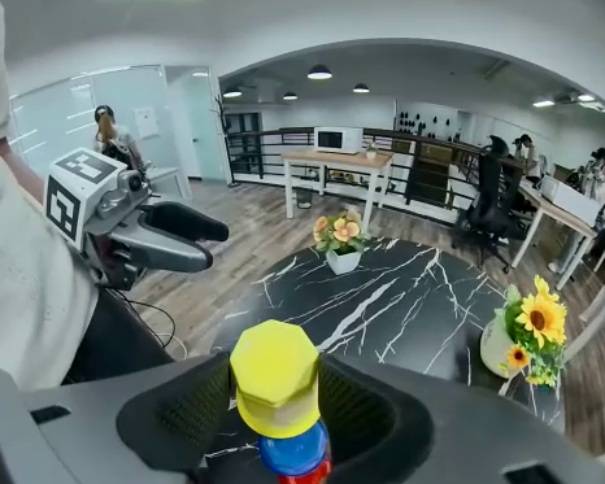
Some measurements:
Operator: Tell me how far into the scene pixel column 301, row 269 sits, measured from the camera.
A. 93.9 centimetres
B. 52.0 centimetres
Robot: B
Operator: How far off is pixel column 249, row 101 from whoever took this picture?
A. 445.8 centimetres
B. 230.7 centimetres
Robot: A
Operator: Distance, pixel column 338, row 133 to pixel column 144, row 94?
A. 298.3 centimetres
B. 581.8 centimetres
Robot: A
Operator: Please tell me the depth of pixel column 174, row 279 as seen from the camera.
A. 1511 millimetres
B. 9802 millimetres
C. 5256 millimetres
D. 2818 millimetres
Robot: A
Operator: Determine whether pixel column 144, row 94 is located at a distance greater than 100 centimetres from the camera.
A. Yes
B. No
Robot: A
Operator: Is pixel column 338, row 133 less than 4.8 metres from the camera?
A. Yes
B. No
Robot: A
